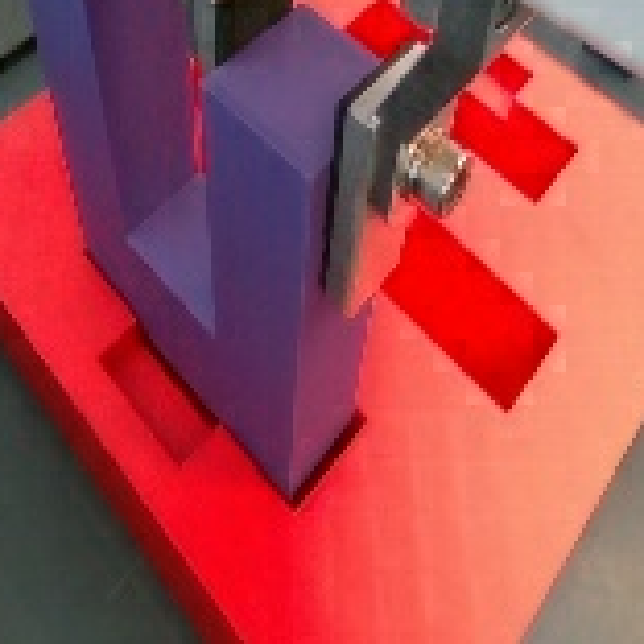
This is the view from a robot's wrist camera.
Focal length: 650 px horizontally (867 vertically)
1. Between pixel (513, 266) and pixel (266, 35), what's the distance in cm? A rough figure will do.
About 13 cm.
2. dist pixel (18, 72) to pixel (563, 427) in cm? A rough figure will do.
About 30 cm.
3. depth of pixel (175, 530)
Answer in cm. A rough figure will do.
About 18 cm.
